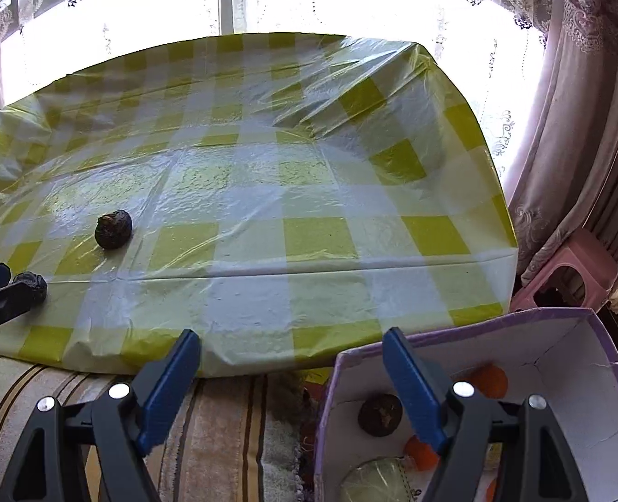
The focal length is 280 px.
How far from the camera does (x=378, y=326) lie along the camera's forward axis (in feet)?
0.582

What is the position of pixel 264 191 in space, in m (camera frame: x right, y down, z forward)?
(-0.045, -0.062, 0.284)

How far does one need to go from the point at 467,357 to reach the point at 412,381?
168mm

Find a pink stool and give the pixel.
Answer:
[570, 275]

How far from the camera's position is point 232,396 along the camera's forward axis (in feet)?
0.532

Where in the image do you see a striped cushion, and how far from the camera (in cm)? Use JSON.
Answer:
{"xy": [210, 441], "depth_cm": 12.7}

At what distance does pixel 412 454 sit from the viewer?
181 millimetres

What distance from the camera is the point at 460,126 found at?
0.858 ft

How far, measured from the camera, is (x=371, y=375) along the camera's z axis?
196 mm

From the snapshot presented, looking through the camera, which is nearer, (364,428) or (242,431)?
(242,431)

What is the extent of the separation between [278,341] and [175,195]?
0.200 metres

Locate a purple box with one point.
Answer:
(570, 326)

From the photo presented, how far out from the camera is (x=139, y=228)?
0.237 m

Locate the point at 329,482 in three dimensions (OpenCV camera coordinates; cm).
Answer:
(1.8, 17.5, 16.3)

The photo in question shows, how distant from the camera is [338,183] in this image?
30.2 cm

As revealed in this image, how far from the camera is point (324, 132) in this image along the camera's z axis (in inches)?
14.90

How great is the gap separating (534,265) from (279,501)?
1195mm

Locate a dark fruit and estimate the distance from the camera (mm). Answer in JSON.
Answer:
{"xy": [379, 416], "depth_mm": 209}

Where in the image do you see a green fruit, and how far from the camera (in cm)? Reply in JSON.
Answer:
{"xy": [374, 496], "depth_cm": 14.5}

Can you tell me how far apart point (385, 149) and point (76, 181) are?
439 millimetres

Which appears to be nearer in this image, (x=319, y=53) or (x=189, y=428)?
(x=189, y=428)

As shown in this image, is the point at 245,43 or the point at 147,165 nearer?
the point at 147,165
